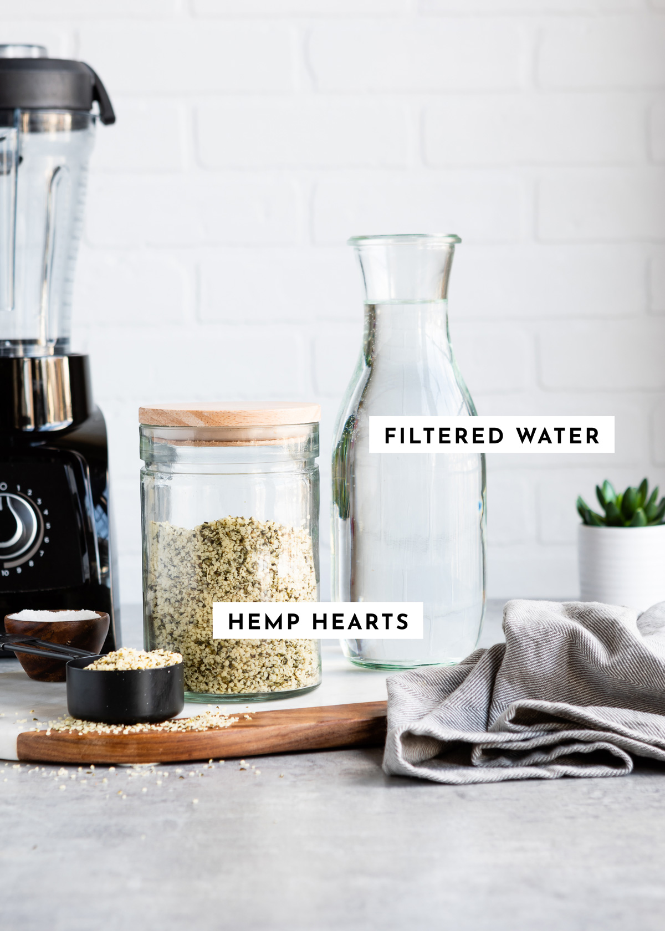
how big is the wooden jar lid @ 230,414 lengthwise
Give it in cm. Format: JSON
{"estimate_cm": 9.9}

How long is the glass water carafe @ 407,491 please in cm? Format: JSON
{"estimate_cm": 25.2}

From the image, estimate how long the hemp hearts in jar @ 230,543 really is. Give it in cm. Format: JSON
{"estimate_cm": 16.2}

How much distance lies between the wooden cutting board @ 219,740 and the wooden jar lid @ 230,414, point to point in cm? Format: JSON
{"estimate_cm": 17.5}

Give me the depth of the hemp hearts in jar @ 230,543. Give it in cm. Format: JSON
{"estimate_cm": 88.4}

